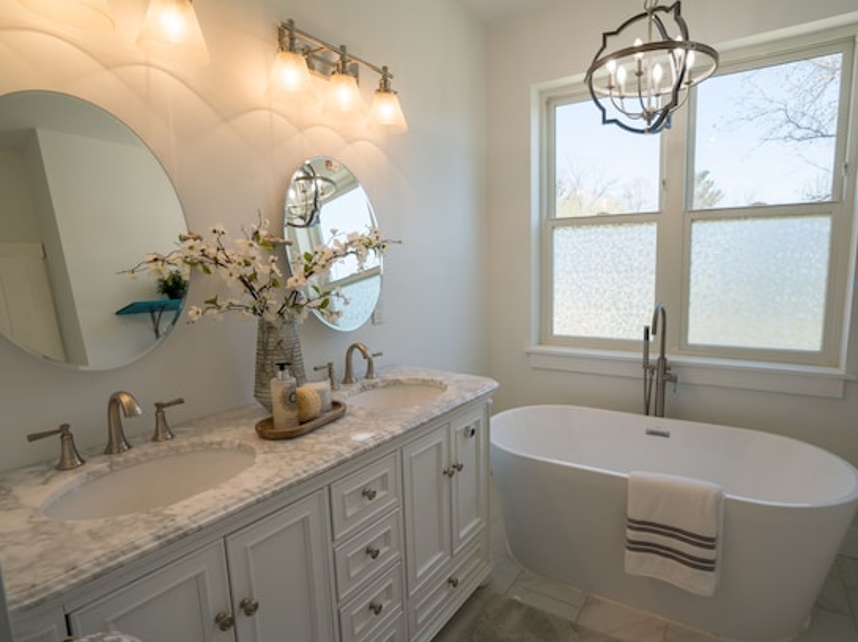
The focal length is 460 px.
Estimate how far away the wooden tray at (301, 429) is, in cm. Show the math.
Edges: (255, 432), (346, 410)
Actual size ≈ 27.8 cm
Apparent size = sqrt((346 - 255)^2 + (432 - 410)^2) = 94 px
Depth = focal length * actual size / apparent size = 460 * 27.8 / 94 = 136.0 cm
